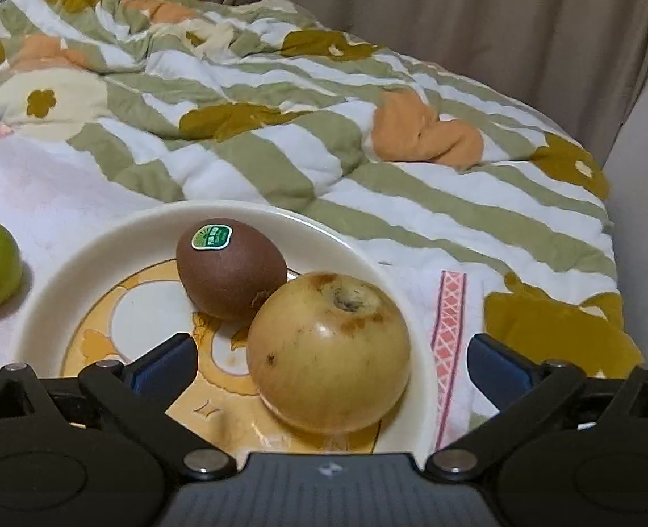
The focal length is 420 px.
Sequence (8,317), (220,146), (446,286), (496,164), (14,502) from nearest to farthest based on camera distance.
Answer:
(14,502), (8,317), (446,286), (220,146), (496,164)

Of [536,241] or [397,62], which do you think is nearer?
[536,241]

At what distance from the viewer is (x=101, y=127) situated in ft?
2.062

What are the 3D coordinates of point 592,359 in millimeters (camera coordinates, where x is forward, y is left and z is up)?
(347, -261, -97)

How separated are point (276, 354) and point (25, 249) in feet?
0.646

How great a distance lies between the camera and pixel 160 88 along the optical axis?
0.710 m

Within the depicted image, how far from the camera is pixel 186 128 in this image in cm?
64.4

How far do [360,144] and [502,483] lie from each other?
2.164 feet

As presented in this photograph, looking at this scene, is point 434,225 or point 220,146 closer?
point 220,146

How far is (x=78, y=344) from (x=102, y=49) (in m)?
0.864

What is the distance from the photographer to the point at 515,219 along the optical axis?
624 millimetres

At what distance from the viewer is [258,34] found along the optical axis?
0.927 meters

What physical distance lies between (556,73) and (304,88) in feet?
2.683

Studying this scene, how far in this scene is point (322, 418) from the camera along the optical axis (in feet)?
0.535

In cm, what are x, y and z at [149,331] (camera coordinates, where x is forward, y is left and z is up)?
(21.0, 9.2, -3.7)

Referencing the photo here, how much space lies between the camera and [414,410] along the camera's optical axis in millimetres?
182

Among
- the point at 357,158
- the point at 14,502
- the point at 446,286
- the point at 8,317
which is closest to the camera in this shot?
the point at 14,502

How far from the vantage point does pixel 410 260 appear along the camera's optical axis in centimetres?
49.4

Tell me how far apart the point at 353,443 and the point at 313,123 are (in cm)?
54.7

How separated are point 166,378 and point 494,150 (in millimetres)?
771

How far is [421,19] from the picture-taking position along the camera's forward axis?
108.6 cm

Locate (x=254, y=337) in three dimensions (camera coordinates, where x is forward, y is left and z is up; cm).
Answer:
(17.6, 2.9, -3.1)

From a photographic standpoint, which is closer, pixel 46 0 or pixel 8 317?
pixel 8 317
